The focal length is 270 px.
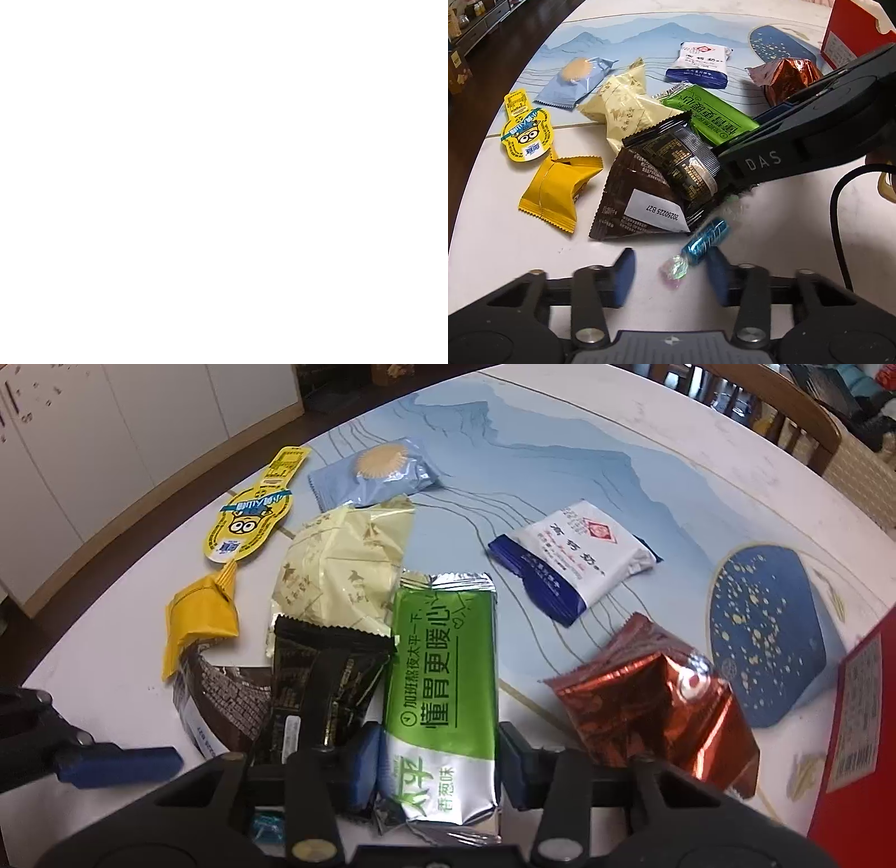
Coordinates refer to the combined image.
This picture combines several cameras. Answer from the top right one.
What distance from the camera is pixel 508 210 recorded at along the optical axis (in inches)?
7.47

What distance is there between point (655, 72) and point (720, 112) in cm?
11.5

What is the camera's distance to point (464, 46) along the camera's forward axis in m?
1.626

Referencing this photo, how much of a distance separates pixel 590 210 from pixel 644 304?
0.077 metres

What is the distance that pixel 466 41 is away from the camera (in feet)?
5.379

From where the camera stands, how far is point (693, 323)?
145 mm

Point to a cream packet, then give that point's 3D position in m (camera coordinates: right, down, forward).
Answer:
(626,109), at (-0.033, -0.053, 0.194)

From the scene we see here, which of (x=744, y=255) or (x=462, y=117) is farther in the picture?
(x=462, y=117)

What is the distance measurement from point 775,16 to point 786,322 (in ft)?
1.648

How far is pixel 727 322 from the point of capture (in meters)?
0.146

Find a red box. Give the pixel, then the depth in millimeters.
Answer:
(854, 32), 254 millimeters

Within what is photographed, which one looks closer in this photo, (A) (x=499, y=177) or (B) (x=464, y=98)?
(A) (x=499, y=177)

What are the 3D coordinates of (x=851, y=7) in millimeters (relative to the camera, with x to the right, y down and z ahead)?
(227, -226, 242)

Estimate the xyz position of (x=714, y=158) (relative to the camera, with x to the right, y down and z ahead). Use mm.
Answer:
(28, -16, 181)

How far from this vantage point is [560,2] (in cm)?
266.7

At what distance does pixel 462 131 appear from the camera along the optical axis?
1.316 meters

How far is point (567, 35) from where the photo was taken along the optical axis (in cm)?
36.9

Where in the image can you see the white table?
(491, 223)

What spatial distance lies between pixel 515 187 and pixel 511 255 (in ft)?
0.198

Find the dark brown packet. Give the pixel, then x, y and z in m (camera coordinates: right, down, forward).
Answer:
[638, 201], at (-0.020, 0.011, 0.159)

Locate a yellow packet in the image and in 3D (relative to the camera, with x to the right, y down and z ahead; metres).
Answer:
(560, 194), at (-0.074, 0.008, 0.174)

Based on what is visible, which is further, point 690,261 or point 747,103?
point 747,103

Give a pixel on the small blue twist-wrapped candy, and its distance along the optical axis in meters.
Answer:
[705, 235], 0.170 meters
